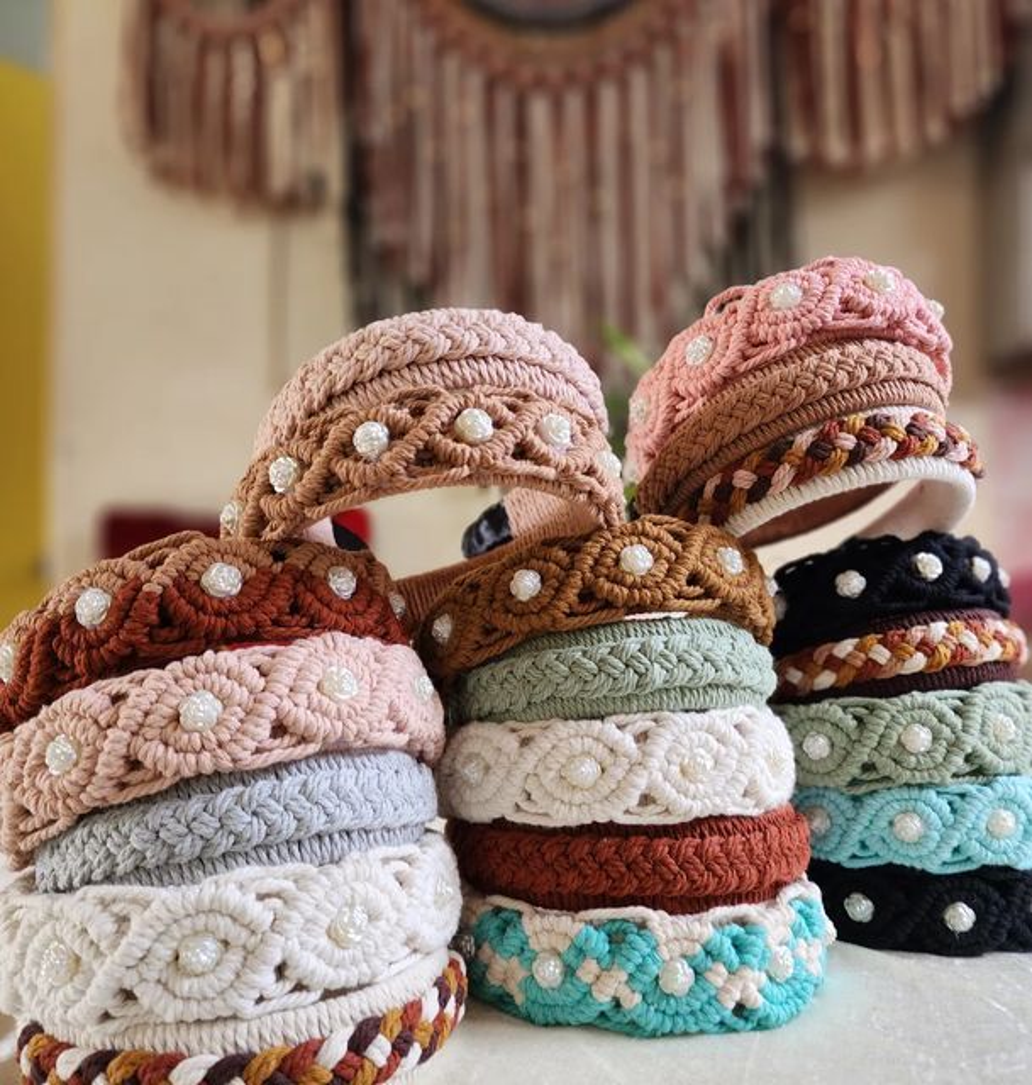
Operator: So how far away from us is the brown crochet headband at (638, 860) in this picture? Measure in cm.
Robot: Approximately 57.0 cm.
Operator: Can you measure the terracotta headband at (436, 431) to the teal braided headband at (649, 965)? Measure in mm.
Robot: Roughly 200 mm.
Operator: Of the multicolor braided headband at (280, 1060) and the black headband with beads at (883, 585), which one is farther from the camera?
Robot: I think the black headband with beads.
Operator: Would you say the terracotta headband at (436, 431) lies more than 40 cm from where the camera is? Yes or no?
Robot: yes
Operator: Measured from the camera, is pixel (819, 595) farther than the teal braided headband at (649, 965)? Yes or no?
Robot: yes
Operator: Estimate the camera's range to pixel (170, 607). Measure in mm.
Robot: Approximately 532 mm.
